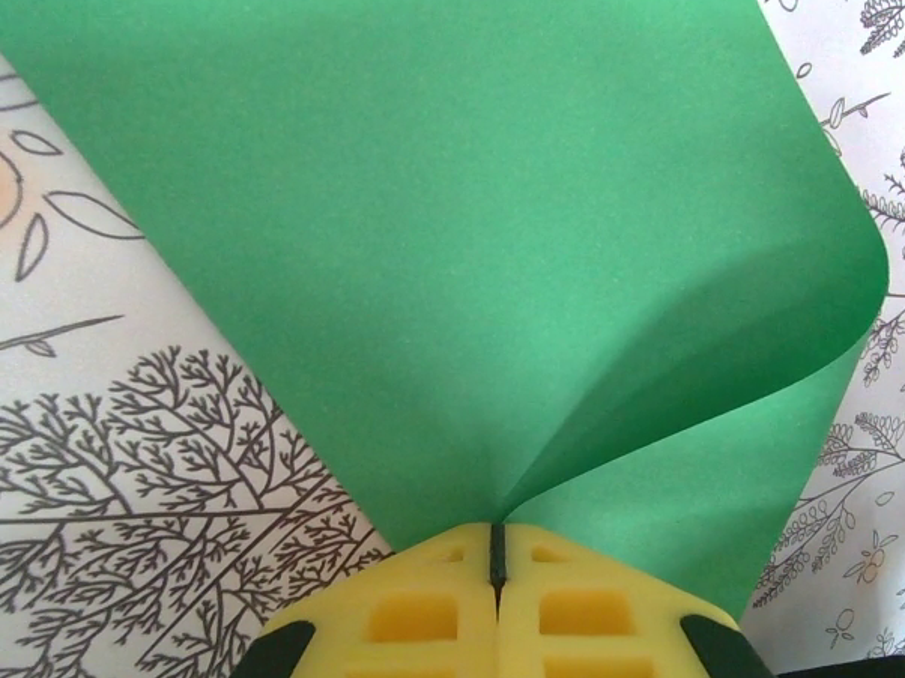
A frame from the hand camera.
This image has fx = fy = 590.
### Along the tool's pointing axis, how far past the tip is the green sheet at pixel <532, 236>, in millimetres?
~20 millimetres

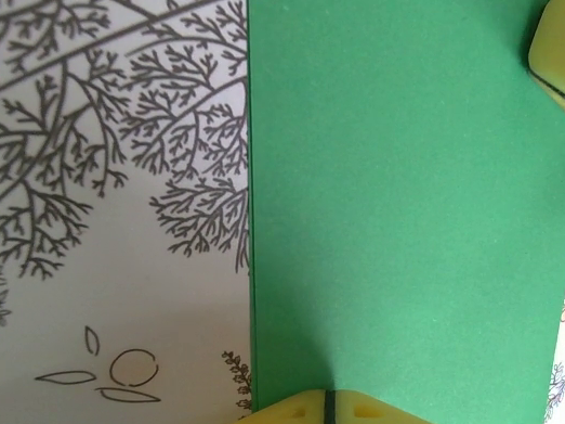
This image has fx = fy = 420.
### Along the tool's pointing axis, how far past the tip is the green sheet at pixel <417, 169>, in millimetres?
~17 millimetres

